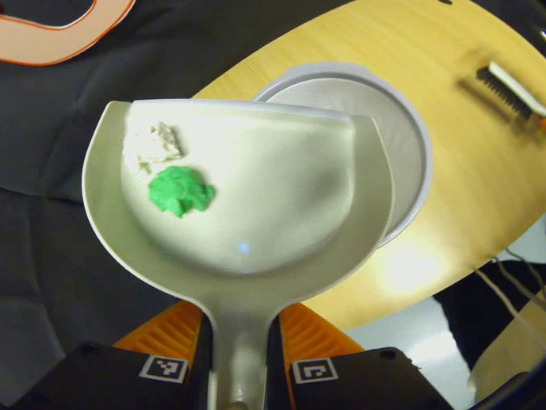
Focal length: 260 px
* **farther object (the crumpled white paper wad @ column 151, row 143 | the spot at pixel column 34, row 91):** the spot at pixel column 34, row 91
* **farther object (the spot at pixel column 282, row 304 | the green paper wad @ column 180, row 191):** the green paper wad @ column 180, row 191
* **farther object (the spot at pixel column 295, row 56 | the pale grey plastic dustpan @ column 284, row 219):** the spot at pixel column 295, row 56
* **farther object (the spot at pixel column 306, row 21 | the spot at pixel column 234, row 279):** the spot at pixel column 306, row 21
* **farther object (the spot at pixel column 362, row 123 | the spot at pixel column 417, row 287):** the spot at pixel column 417, row 287
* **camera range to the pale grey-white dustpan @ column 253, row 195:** 0.165 meters
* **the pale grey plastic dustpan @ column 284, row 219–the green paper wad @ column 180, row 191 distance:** 0.070 meters
